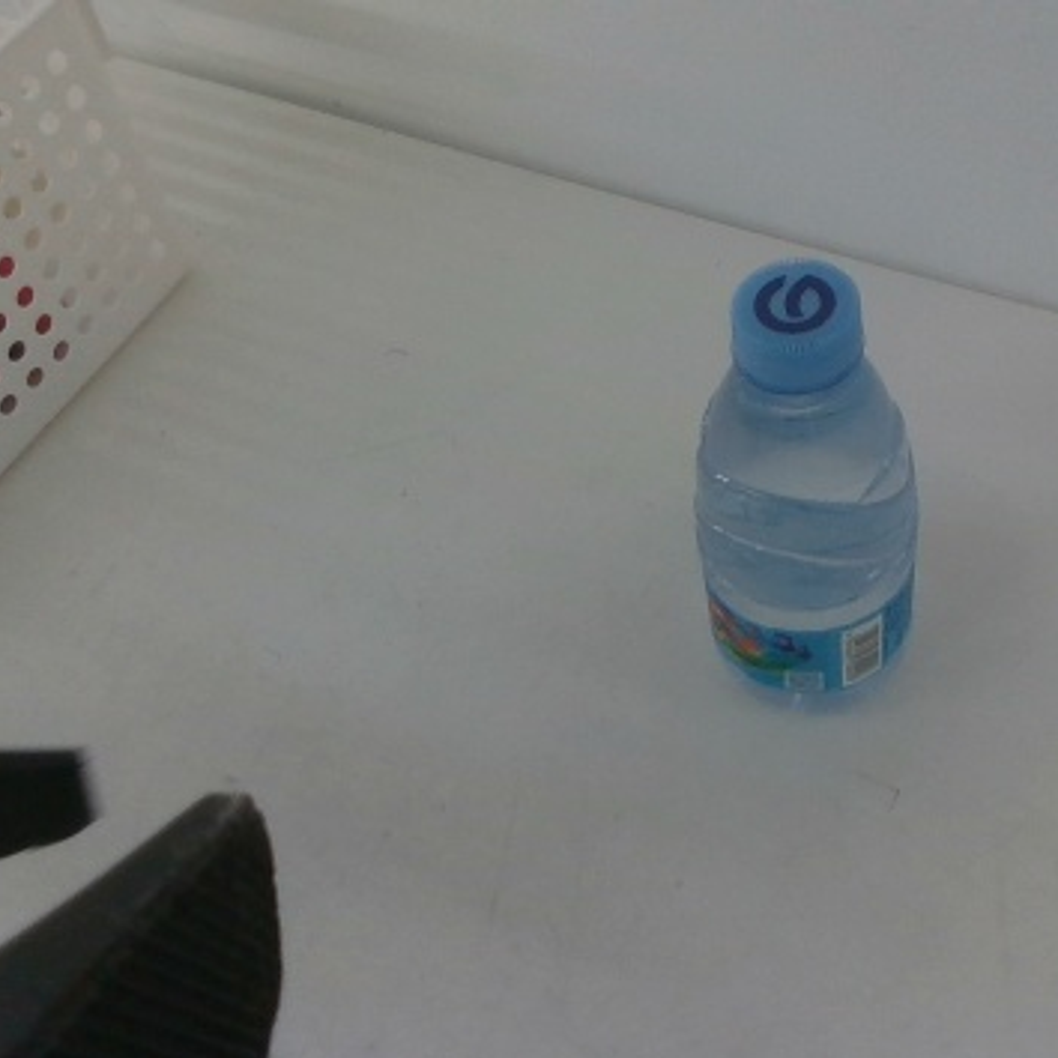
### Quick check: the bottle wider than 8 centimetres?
no

